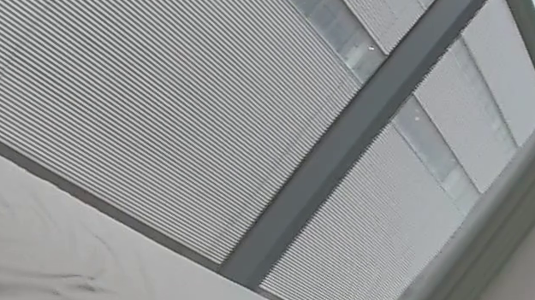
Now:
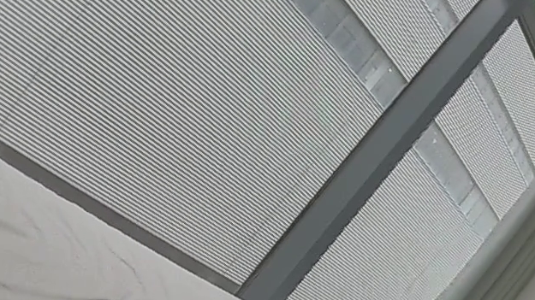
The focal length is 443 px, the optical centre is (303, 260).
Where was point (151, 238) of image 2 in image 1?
[128, 218]
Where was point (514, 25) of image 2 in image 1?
out of view
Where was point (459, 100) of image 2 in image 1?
[438, 73]
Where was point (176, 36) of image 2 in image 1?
[149, 9]
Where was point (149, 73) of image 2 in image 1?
[122, 48]
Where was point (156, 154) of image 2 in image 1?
[130, 130]
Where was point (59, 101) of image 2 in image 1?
[30, 78]
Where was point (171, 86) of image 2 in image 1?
[145, 61]
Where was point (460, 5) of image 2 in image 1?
out of view
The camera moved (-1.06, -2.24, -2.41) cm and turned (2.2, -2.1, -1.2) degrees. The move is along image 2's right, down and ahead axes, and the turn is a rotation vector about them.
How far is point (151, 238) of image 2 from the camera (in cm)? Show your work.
Same point in image 1: (128, 218)
Lens distortion: too large to triangulate
Depth by eye: about 134.4 cm
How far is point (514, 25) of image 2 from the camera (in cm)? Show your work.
Same point in image 1: out of view, so can't triangulate
Depth by eye: about 152.5 cm
